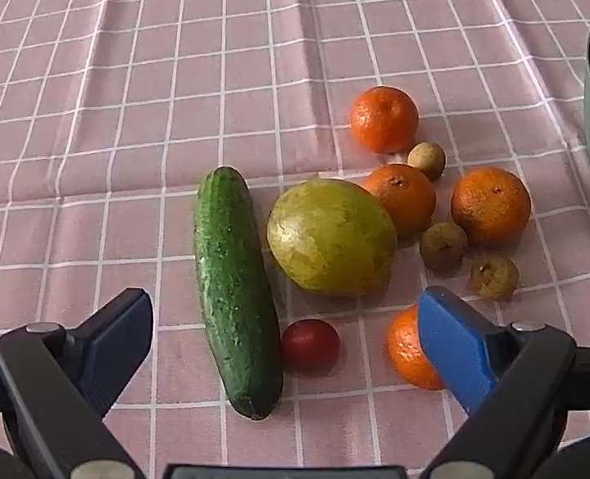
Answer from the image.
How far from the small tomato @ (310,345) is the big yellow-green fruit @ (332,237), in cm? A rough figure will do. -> Around 6 cm
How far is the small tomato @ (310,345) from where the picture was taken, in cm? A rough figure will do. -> Around 31 cm
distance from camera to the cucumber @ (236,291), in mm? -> Around 311 mm
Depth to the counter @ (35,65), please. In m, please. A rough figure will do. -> Around 0.48 m
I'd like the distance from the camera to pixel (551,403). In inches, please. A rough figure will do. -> Around 3 in
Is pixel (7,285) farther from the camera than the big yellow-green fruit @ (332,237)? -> Yes
